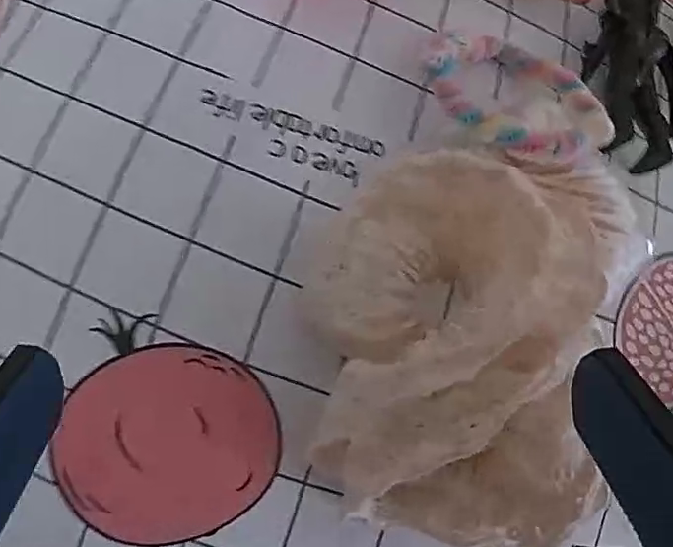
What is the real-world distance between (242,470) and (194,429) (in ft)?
0.064

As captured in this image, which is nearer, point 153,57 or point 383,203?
point 383,203

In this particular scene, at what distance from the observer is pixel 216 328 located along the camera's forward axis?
0.184 metres

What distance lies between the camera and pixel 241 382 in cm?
18.3

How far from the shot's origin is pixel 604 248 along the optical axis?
0.188 m

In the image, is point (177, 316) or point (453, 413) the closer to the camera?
point (453, 413)

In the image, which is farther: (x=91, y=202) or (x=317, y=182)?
(x=317, y=182)

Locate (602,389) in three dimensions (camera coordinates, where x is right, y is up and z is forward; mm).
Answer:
(47, -22, 99)

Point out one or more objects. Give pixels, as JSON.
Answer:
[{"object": "beige loofah", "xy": [455, 311]}]

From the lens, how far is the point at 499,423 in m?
0.144

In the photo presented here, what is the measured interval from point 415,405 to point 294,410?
1.93 inches

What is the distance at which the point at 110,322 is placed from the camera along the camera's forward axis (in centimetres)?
17.7

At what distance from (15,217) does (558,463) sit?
177mm

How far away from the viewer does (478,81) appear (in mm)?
228

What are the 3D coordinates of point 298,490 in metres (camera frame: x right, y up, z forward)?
(-0.011, -0.068, 0.181)

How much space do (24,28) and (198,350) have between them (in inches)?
5.22

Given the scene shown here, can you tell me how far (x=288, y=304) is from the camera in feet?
0.629

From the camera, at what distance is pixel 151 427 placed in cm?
17.3
